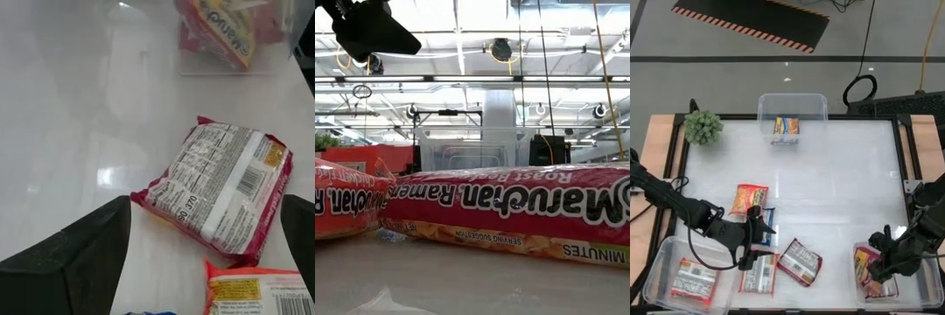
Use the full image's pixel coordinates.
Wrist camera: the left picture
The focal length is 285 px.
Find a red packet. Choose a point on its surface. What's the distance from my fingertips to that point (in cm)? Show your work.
Where the fingertips would meet: at (208, 210), depth ≈ 11.0 cm
Red packet: at (220, 189), depth ≈ 23.6 cm
Forward = object depth - fingertip depth = 23.6 - 11.0 = 12.6 cm
Right of the fingertips ≈ 2.1 cm
Down from the fingertips ≈ 0.5 cm
Total distance = √(forward² + right² + down²) = √(12.6² + 2.1² + 0.5²) = 12.8 cm
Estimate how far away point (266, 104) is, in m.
0.34
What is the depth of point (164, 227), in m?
0.25
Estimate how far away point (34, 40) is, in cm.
38.3
